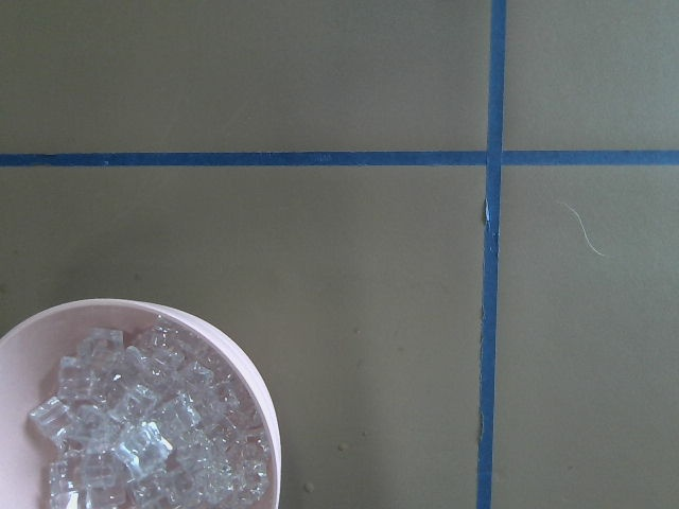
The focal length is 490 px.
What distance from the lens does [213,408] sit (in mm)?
331

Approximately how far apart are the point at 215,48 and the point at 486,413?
0.336 m

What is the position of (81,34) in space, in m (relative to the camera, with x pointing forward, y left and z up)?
(0.376, 0.199, 0.168)

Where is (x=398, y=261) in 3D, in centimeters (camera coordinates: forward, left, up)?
(36.0, -4.2, -0.6)

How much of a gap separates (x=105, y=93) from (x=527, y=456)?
1.368 feet

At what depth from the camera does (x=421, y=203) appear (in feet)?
1.169

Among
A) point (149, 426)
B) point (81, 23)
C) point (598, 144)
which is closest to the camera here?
point (149, 426)

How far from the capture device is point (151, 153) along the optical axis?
374mm

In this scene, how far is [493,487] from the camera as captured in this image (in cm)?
36.1

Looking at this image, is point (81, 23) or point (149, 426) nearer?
point (149, 426)

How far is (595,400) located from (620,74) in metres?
0.230

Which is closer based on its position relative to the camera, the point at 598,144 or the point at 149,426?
the point at 149,426

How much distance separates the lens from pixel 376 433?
36.8 centimetres

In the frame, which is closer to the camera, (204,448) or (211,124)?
(204,448)

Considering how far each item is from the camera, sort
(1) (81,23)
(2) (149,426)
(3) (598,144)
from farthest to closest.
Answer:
(1) (81,23)
(3) (598,144)
(2) (149,426)

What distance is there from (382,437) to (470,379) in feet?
0.259

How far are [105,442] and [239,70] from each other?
28.1 centimetres

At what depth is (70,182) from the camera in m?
0.382

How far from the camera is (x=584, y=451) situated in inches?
13.91

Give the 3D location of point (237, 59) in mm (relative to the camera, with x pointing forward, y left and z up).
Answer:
(365, 77, 144)

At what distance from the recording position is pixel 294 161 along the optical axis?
0.364 metres

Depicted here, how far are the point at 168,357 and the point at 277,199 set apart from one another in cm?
13.6

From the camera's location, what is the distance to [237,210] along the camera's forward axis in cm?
37.0
